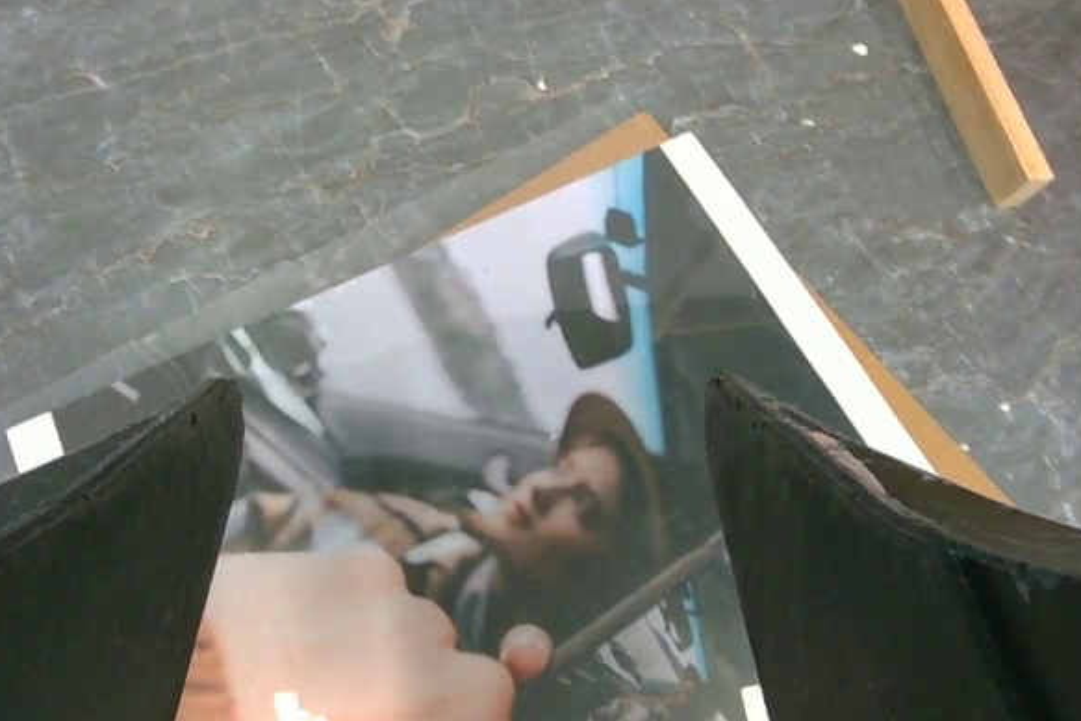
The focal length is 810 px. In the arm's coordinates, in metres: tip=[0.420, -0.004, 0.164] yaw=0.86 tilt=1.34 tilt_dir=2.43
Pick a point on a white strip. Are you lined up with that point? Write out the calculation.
White strip: at (787, 293)
Where the gripper would land, going straight down: (466, 532)
Gap right in the image ≈ 0.130 m
Gap up in the image ≈ 0.095 m
Image right, in the arm's axes = (cos(yaw), sin(yaw)) = (cos(0.86), sin(0.86)) = (0.652, 0.758)
Image up, in the arm's axes = (-sin(yaw), cos(yaw)) = (-0.758, 0.652)
Move = gap right · image right + gap up · image up = 0.130 · (0.652, 0.758) + 0.095 · (-0.758, 0.652) = (0.013, 0.160) m
New position = tip + move = (0.420, -0.004) + (0.013, 0.160) = (0.433, 0.156) m
Length of the move = √(0.013² + 0.160²) = 0.161 m
Lined up (within 0.02 m)? 0.161 ≥ 0.02, so no
